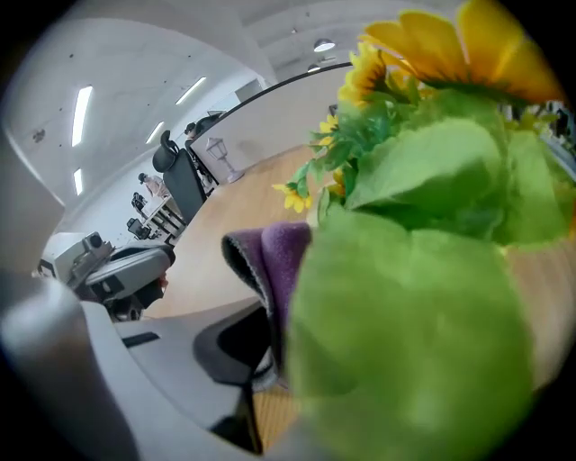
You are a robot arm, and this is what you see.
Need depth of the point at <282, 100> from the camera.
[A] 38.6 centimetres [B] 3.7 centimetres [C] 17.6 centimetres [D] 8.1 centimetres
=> A
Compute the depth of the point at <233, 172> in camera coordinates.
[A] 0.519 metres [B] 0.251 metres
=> A
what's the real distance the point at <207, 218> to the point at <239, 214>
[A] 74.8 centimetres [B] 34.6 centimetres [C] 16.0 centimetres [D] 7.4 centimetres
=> C
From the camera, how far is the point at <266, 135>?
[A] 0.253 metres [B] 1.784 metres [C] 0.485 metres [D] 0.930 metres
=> C
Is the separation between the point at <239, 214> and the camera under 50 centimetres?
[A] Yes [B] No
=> A
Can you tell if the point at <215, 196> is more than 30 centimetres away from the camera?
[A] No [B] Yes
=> B
